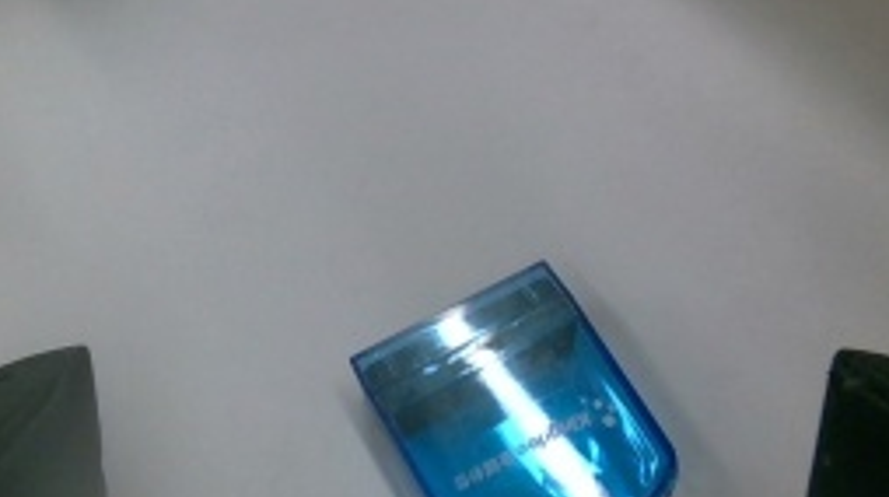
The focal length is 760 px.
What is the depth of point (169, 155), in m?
0.234
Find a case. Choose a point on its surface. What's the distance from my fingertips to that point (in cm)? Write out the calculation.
Where the fingertips would meet: pixel (444, 369), depth ≈ 11.2 cm
Case: pixel (516, 428), depth ≈ 15.5 cm
Ahead = object depth − fingertip depth = 15.5 − 11.2 = 4.3 cm
Right of the fingertips ≈ 1.8 cm
Down from the fingertips ≈ 1.5 cm
Total distance = √(ahead² + right² + down²) = √(4.3² + 1.8² + 1.5²) = 4.9 cm
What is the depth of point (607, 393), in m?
0.156
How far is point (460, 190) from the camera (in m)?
0.210
